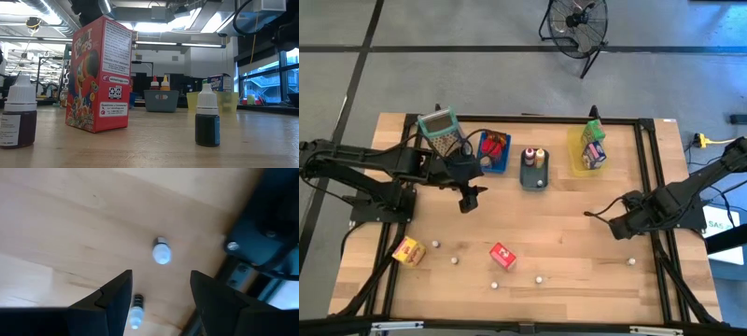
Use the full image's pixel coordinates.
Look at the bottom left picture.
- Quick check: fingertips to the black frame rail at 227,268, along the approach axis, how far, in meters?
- 0.072m
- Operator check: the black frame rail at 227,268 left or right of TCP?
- Right
